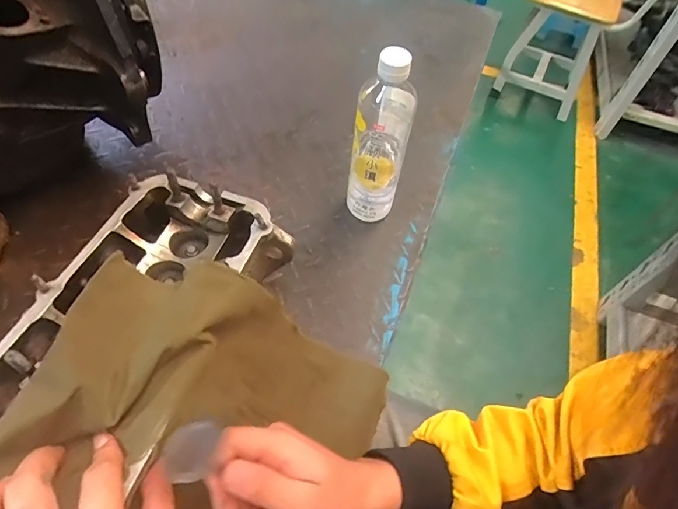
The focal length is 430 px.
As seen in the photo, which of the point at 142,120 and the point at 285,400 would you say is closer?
the point at 285,400

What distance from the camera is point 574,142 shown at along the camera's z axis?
181.1cm

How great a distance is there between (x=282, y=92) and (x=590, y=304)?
1.143m

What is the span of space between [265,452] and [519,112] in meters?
1.952

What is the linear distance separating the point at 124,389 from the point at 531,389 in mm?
1116

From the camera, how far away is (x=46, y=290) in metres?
0.331

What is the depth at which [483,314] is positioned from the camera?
50.85 inches

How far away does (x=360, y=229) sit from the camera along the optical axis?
0.560 metres

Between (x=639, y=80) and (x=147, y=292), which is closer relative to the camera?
(x=147, y=292)

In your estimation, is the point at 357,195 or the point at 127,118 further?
the point at 357,195

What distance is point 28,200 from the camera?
539 mm

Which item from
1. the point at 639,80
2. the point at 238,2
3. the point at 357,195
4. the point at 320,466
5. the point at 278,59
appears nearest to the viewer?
the point at 320,466

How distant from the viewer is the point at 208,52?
778 millimetres

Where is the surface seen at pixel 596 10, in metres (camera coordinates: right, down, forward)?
(1.233, -1.172, 2.071)

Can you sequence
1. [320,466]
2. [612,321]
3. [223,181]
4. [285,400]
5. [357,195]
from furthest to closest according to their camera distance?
1. [612,321]
2. [223,181]
3. [357,195]
4. [285,400]
5. [320,466]

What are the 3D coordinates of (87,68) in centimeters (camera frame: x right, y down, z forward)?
(-24.2, -17.9, 41.5)

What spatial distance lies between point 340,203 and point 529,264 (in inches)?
41.72

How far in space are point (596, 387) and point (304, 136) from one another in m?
0.488

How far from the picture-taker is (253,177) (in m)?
0.611

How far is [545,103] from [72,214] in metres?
1.982

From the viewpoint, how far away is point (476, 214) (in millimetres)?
1543

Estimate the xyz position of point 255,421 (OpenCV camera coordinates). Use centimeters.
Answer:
(-7.2, 14.4, 37.2)

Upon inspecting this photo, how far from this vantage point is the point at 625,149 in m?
1.876
